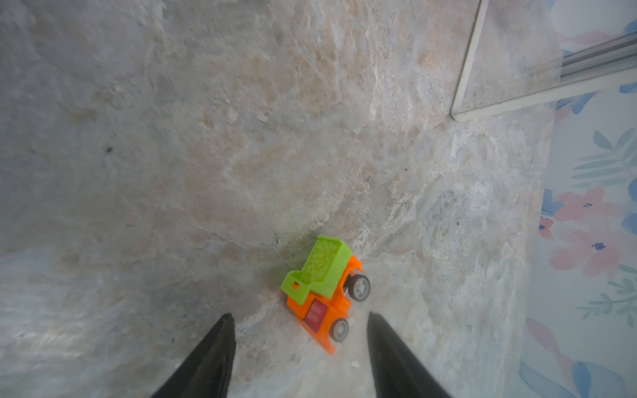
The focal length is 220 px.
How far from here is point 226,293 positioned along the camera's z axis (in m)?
0.111

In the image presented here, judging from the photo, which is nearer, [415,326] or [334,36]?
[334,36]

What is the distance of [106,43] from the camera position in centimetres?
8.6

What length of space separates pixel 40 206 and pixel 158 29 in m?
0.078

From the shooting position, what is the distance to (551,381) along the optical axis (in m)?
0.358

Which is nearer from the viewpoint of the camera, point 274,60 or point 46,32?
point 46,32

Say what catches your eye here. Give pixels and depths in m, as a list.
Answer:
- floor [241,155]: 0.114 m
- orange-and-green truck [323,293]: 0.111 m

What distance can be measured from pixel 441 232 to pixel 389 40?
0.166 meters

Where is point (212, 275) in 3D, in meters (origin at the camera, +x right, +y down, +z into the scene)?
(-0.043, 0.035, 0.108)

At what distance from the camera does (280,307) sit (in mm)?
128

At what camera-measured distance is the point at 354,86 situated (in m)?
0.152

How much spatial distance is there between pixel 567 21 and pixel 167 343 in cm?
72.0

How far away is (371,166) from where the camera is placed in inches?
6.40

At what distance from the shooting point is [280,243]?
12.6 cm

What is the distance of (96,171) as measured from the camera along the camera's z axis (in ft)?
0.279

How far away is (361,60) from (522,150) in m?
0.325

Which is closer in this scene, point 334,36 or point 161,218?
point 161,218

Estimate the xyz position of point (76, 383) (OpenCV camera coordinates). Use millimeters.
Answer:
(-85, 65, 84)
